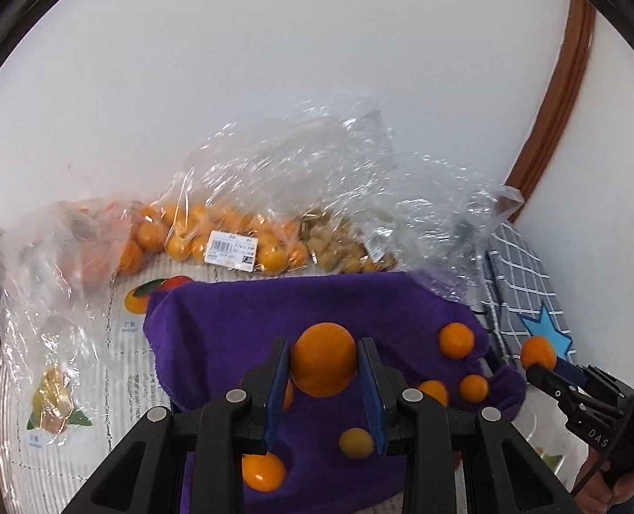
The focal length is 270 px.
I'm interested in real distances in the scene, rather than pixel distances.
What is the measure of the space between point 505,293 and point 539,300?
0.132 m

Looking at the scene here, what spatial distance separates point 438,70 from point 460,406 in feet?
1.527

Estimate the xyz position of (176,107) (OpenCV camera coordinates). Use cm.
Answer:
(-17.0, -18.6, 25.4)

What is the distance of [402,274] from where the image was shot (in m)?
0.301

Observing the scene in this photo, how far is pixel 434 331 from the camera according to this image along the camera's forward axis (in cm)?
28.6

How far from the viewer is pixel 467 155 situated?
1.483ft

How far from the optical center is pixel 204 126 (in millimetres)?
283

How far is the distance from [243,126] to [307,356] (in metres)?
0.245

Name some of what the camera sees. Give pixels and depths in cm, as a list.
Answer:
- fruit-print tablecloth [132, 381]: 17.2 cm
- purple cloth [223, 319]: 22.9 cm

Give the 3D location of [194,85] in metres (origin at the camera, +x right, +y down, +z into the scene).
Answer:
(-0.145, -0.208, 0.244)

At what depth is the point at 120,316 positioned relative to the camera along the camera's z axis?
20.9 cm

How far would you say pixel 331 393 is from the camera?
110 mm

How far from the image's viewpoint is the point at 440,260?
1.077 ft

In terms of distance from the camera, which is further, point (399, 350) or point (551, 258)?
point (551, 258)

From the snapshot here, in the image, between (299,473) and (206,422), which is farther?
(299,473)

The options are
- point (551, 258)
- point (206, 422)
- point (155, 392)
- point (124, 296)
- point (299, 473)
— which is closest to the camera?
point (206, 422)

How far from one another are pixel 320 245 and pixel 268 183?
0.098 meters

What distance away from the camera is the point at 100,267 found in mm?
197
